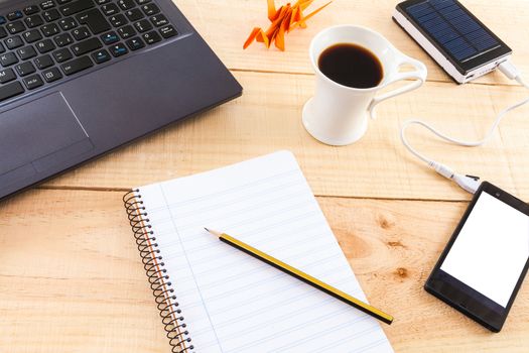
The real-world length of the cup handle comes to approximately 60 millimeters.
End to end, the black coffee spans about 56 millimeters.
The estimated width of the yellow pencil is 6 millimeters.
